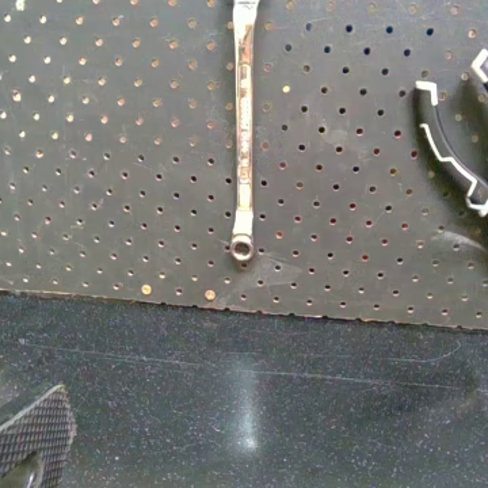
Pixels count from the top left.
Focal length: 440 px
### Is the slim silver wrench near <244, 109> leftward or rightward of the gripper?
left

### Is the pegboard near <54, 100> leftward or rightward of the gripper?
left

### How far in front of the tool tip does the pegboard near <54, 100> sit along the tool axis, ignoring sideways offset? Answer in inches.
9.8

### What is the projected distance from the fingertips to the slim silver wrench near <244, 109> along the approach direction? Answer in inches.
9.2

